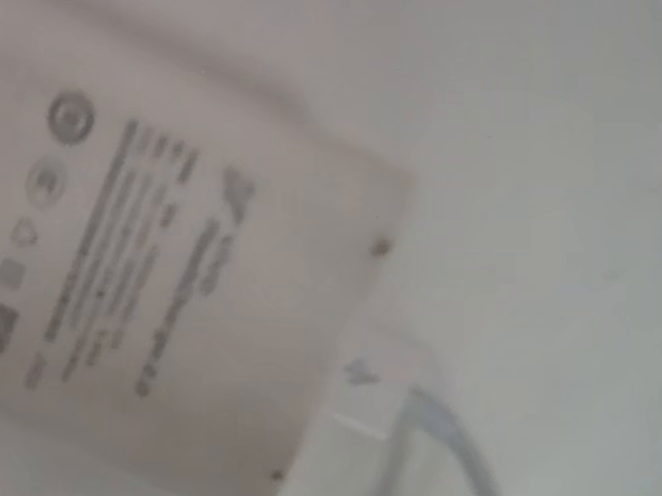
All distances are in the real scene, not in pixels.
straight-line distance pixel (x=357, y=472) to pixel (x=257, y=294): 4.2 centimetres
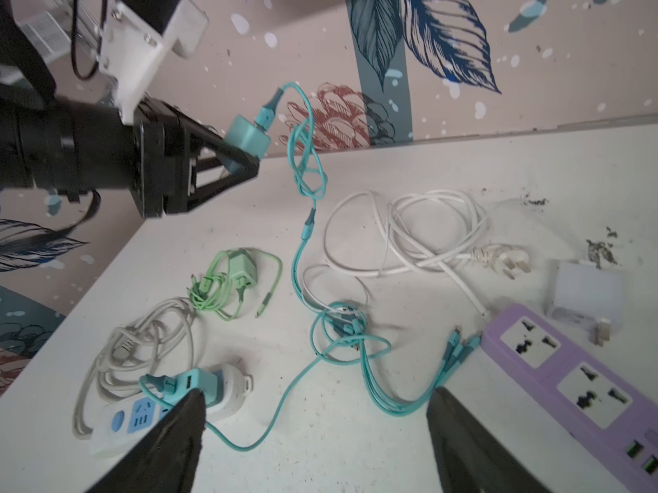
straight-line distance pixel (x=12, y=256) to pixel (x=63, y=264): 8.0 centimetres
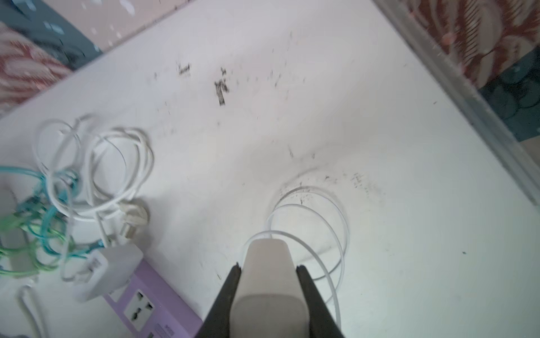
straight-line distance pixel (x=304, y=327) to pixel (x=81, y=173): 46.1 centimetres
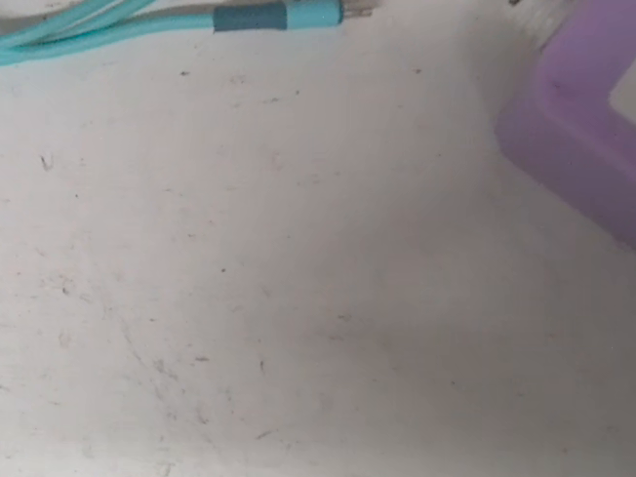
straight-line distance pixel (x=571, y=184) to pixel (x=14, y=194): 14.1 centimetres
